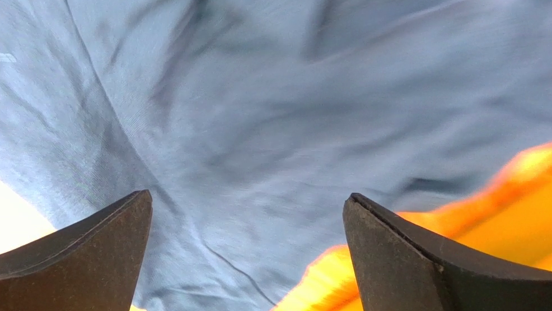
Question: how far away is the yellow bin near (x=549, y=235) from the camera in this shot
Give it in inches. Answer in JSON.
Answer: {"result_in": 8.3}

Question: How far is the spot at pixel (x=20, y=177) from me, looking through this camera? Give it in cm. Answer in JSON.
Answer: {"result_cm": 17.4}

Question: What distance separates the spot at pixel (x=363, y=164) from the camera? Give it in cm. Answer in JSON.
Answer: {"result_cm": 20.7}

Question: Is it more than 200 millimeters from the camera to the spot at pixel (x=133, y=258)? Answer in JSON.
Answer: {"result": false}

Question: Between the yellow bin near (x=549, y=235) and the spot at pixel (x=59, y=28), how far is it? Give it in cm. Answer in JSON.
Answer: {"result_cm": 26.7}

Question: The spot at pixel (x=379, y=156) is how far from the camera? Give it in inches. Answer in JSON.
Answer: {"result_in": 8.1}

